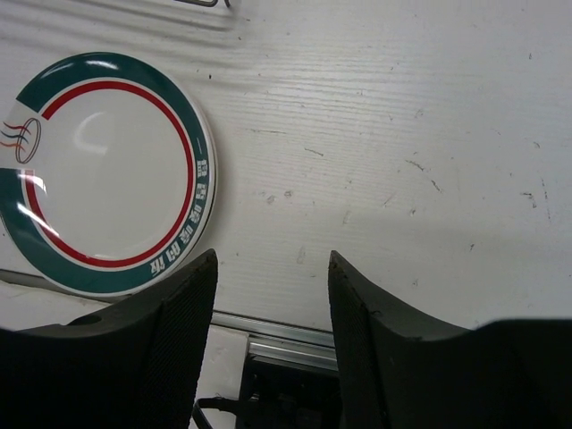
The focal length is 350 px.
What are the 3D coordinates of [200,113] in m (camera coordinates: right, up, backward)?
(-0.066, 0.082, -0.268)

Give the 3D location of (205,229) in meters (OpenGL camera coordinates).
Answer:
(-0.069, -0.008, -0.298)

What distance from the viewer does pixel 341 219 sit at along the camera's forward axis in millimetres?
280

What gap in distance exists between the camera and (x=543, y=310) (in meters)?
0.26

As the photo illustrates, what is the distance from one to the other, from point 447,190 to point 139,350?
252mm

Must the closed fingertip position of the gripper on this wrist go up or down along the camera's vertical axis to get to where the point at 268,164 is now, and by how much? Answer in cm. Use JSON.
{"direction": "up", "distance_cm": 6.2}

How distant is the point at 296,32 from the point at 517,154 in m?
0.19

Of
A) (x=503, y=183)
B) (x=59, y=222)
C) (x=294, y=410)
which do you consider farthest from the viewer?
(x=59, y=222)

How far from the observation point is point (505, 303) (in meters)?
0.26

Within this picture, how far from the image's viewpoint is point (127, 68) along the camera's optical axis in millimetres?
281

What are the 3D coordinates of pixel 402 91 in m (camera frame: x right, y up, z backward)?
(0.090, 0.099, -0.269)

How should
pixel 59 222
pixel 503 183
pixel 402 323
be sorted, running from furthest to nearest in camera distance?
pixel 59 222 > pixel 503 183 > pixel 402 323

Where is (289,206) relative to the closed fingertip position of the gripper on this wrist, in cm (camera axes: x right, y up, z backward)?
(0.9, 2.8, -13.7)

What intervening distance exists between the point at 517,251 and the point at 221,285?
0.23 metres

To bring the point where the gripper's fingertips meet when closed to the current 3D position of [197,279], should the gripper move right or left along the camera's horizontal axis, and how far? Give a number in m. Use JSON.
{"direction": "left", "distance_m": 0.023}

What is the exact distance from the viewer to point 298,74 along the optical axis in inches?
11.06

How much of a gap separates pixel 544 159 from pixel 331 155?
15.7 centimetres

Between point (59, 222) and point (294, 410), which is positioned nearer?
point (294, 410)

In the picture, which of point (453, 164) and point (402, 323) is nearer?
point (402, 323)

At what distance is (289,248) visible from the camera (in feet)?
0.94

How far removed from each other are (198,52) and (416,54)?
0.578 ft

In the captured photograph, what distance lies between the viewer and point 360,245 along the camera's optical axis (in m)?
0.28

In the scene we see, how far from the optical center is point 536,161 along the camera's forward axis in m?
0.26

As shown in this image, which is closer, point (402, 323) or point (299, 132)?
point (402, 323)

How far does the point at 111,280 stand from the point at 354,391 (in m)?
0.26

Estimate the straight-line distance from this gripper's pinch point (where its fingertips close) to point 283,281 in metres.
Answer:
0.14

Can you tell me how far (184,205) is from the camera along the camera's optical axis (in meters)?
0.29
